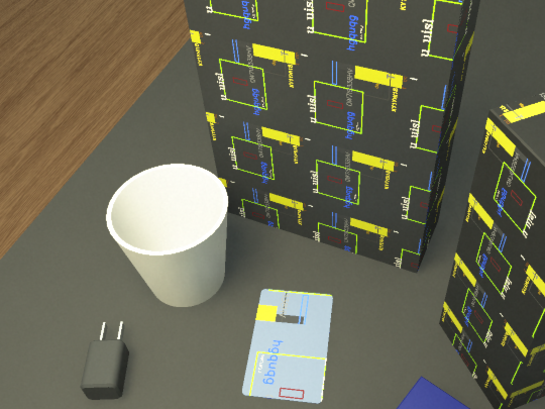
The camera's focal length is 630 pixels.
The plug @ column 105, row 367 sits 418 millimetres from the camera.
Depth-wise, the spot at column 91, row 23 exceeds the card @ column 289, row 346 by 1608 millimetres.
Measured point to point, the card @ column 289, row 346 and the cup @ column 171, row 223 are 133 millimetres apart.
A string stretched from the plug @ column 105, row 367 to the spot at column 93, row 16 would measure 1874 millimetres.
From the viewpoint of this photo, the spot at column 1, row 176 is 1591 millimetres away.
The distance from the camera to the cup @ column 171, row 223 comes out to 489 millimetres.
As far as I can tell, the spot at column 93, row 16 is 2078 millimetres from the camera.
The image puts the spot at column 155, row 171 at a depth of 458 millimetres.
